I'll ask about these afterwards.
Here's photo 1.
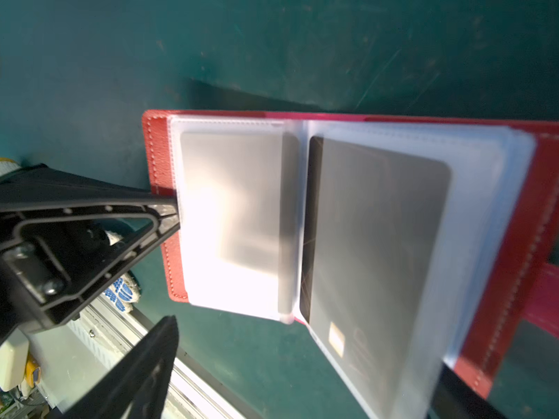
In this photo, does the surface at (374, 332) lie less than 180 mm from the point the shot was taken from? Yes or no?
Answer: yes
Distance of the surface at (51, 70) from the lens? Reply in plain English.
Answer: The z-distance from the camera to the surface at (51, 70) is 172 mm.
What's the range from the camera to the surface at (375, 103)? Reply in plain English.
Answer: Looking through the camera, the surface at (375, 103) is about 89 mm away.
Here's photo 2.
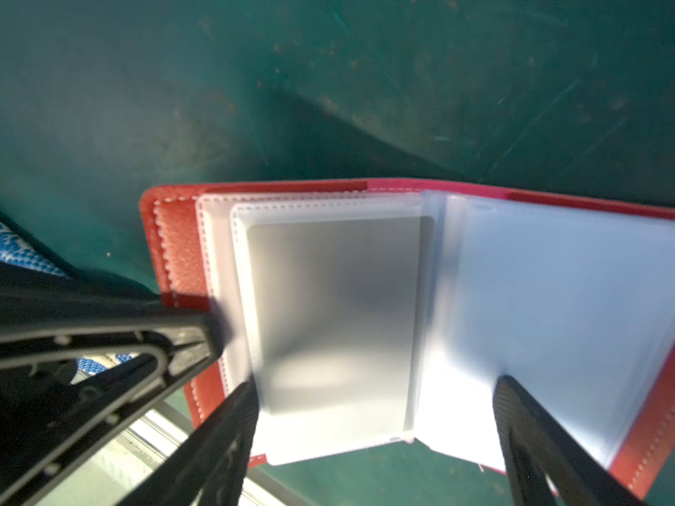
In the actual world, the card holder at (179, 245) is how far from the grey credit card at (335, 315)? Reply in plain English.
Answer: Straight-line distance, the card holder at (179, 245) to the grey credit card at (335, 315): 49 mm.
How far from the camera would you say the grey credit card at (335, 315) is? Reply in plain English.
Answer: From the look of it, the grey credit card at (335, 315) is 90 mm from the camera.
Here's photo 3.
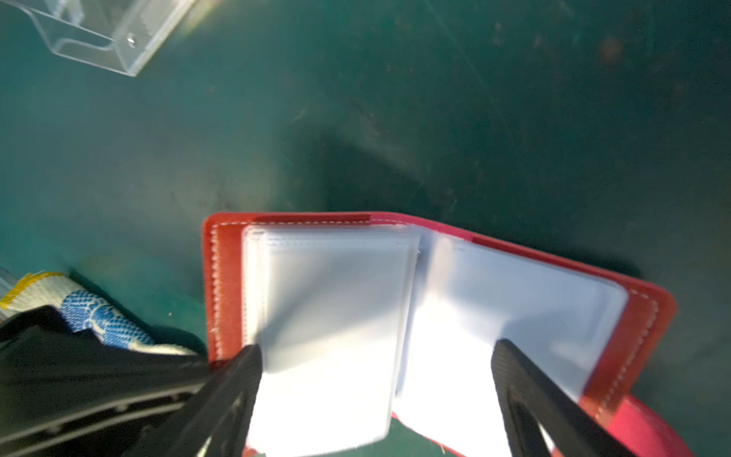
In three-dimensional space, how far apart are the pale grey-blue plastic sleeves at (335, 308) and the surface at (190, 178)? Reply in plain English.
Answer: The straight-line distance between the pale grey-blue plastic sleeves at (335, 308) and the surface at (190, 178) is 130 mm.
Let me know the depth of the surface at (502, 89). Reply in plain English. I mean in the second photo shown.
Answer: The camera depth at the surface at (502, 89) is 73 mm.
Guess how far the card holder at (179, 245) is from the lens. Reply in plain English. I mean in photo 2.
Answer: Looking through the camera, the card holder at (179, 245) is about 86 mm away.
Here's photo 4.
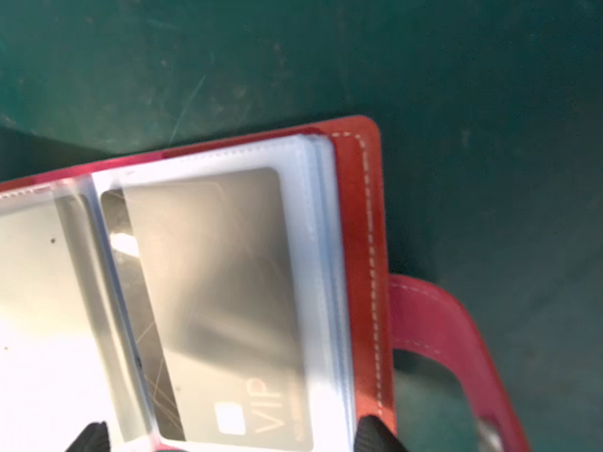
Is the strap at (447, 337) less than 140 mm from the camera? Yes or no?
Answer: yes
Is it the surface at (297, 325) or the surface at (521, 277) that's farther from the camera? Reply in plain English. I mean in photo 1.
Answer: Of the surface at (297, 325) and the surface at (521, 277), the one sitting further away is the surface at (297, 325).
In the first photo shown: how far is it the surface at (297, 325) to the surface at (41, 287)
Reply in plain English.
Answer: The surface at (297, 325) and the surface at (41, 287) sit about 126 mm from each other.
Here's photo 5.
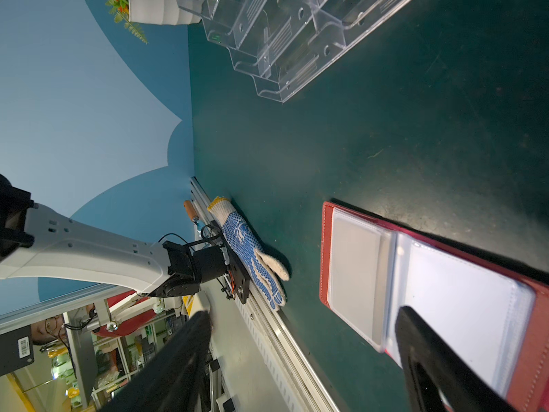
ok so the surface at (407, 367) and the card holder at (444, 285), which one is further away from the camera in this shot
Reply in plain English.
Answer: For the surface at (407, 367) versus the card holder at (444, 285), the deeper object is the card holder at (444, 285).
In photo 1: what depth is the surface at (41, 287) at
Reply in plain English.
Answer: The camera depth at the surface at (41, 287) is 100 mm.
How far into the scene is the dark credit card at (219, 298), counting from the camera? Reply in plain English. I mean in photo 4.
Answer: From the look of it, the dark credit card at (219, 298) is 99 mm from the camera.
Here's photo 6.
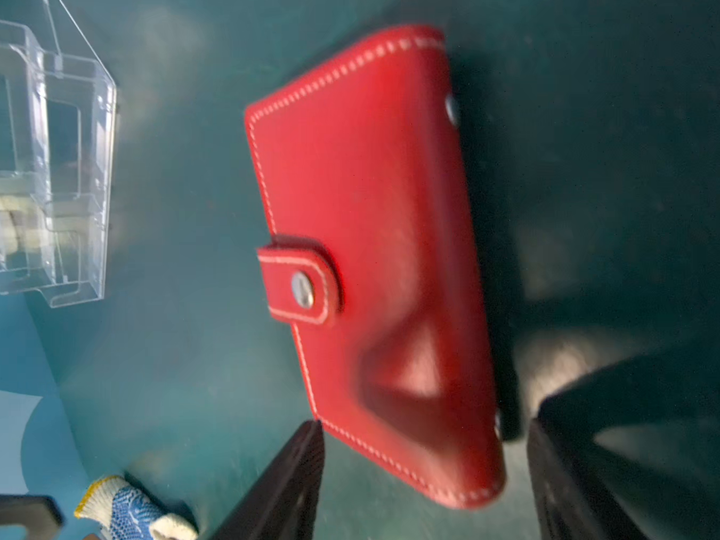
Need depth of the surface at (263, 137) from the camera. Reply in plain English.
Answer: Seen from the camera, the surface at (263, 137) lies at a depth of 113 mm.
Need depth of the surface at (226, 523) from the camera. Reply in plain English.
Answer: The z-distance from the camera to the surface at (226, 523) is 73 mm.
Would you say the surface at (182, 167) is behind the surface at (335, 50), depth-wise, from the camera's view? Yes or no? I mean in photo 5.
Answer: yes
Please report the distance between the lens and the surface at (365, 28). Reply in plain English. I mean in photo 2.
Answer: The picture puts the surface at (365, 28) at a depth of 82 mm.
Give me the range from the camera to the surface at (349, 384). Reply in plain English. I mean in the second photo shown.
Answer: The distance from the camera to the surface at (349, 384) comes out to 99 mm.
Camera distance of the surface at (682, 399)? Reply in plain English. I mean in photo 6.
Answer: Along the camera's viewing axis, the surface at (682, 399) is 66 mm out.
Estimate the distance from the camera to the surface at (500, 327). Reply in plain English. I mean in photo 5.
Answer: The surface at (500, 327) appears at a camera distance of 114 mm.
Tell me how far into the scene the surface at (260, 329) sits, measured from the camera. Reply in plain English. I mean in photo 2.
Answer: The camera is separated from the surface at (260, 329) by 91 mm.
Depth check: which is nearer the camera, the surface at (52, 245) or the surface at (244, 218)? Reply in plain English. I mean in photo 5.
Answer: Of the surface at (244, 218) and the surface at (52, 245), the one nearer the lens is the surface at (52, 245).
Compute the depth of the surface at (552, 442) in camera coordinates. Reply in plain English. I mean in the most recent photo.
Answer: The distance from the camera to the surface at (552, 442) is 80 mm.
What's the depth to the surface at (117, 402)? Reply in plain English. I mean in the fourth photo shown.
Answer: Measured from the camera, the surface at (117, 402) is 105 mm away.
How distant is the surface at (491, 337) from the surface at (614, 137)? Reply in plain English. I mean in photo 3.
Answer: The actual distance between the surface at (614, 137) and the surface at (491, 337) is close to 72 mm.
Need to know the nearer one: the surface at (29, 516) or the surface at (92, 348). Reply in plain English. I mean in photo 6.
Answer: In the depth comparison of the surface at (29, 516) and the surface at (92, 348), the closer one is the surface at (29, 516).
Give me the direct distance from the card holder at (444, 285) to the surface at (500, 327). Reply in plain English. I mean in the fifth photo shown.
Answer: Taking depth into account, the card holder at (444, 285) and the surface at (500, 327) are 29 mm apart.
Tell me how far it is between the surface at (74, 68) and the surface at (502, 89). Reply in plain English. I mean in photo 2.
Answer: Going straight from the surface at (74, 68) to the surface at (502, 89) covers 182 mm.
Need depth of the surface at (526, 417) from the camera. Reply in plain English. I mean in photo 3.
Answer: In camera coordinates, the surface at (526, 417) has a depth of 81 mm.
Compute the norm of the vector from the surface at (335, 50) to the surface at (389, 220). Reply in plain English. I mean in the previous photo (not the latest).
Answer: The 3D distance between the surface at (335, 50) and the surface at (389, 220) comes to 135 mm.
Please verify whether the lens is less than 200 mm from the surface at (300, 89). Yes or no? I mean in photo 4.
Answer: yes
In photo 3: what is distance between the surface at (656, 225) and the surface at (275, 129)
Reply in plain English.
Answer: Measured in 3D, the distance from the surface at (656, 225) to the surface at (275, 129) is 148 mm.
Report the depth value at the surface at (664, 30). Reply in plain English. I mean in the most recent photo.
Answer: Relative to the camera, the surface at (664, 30) sits at a depth of 53 mm.
